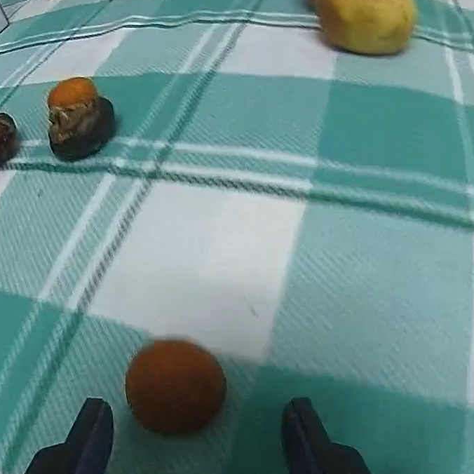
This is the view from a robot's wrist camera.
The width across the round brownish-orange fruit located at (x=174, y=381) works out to 1.3 in.
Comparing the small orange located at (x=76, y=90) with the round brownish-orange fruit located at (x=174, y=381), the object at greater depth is the small orange.
